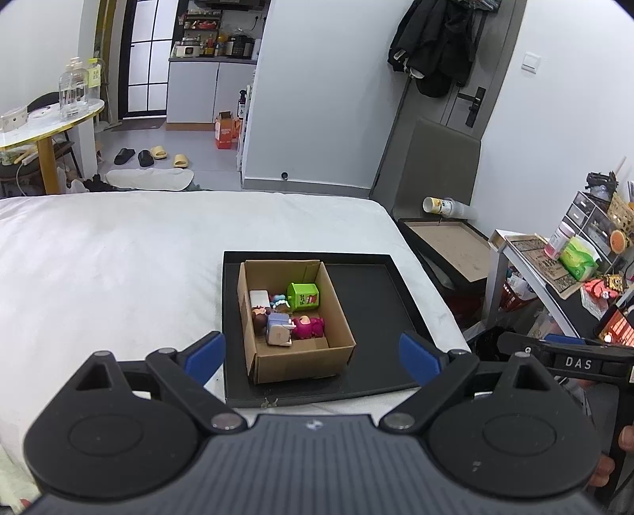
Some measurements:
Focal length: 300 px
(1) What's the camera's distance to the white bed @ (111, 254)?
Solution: 58.7 centimeters
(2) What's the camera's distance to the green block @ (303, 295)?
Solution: 53.9 centimeters
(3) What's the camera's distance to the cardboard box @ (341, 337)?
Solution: 47.1 centimeters
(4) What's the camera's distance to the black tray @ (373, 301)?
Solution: 64.7 centimeters
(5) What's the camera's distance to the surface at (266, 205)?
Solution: 86.7 centimeters
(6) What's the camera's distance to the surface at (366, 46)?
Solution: 136.0 centimeters
